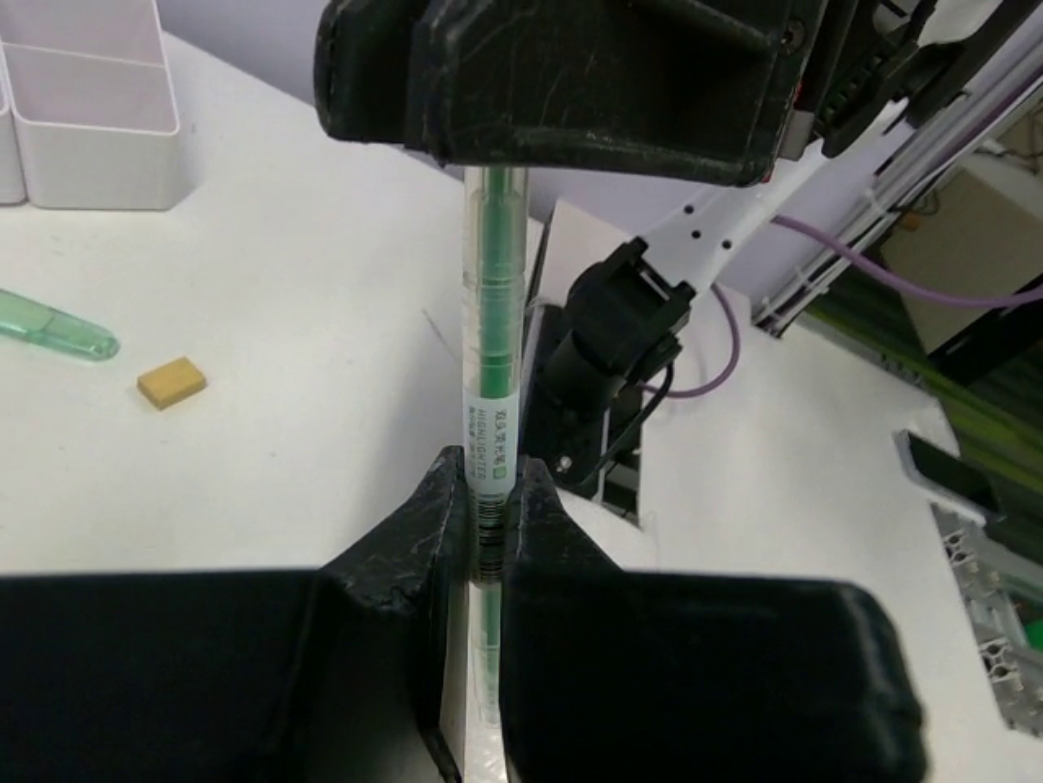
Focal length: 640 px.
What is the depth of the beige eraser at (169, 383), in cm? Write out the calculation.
True size ≈ 3.4 cm
Edge pixels: (146, 395), (198, 369)
Size in the image = sqrt((198 - 146)^2 + (395 - 369)^2) = 58 px
Depth = focal length * true size / size in the image = 640 * 3.4 / 58 = 37.5 cm
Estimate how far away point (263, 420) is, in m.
0.42
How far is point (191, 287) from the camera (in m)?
0.46
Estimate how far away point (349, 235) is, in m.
0.57
